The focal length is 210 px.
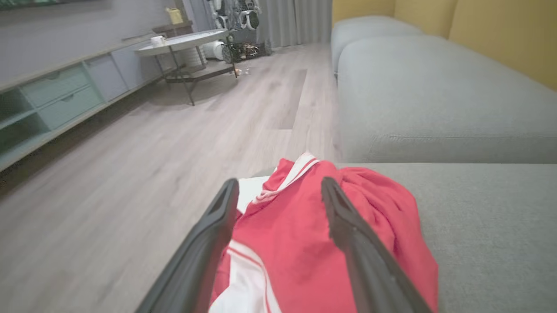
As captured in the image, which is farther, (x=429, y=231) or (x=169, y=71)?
(x=169, y=71)

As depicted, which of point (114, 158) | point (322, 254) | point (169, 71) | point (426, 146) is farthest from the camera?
point (169, 71)

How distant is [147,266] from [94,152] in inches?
43.49

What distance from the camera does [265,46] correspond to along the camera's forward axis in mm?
2860

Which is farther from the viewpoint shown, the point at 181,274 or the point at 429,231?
the point at 429,231

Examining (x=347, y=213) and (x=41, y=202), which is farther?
(x=41, y=202)

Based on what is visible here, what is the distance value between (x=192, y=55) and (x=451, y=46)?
9.356 ft

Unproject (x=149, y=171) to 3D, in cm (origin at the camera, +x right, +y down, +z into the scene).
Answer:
(-66.1, 2.9, 108.1)

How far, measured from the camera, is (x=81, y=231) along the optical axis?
0.82 m

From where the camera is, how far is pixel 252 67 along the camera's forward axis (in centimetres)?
248.8

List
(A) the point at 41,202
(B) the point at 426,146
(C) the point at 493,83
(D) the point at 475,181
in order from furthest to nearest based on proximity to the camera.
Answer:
(A) the point at 41,202, (C) the point at 493,83, (B) the point at 426,146, (D) the point at 475,181

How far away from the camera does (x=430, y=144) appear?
46.3 cm

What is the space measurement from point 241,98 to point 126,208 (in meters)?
1.16

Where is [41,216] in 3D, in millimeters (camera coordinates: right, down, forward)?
(-1080, 233, 915)

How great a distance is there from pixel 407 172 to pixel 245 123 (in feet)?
3.77

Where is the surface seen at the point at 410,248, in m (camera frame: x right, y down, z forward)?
(0.113, 0.070, 0.179)

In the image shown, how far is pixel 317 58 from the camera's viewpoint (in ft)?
8.14

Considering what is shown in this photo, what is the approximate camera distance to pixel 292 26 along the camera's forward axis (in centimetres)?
309.5

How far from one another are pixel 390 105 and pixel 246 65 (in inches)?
94.70

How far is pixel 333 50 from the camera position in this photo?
1.58m

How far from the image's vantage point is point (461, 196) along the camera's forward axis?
27.6cm

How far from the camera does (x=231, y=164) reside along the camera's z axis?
3.395 feet

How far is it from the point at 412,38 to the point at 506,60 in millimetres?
454
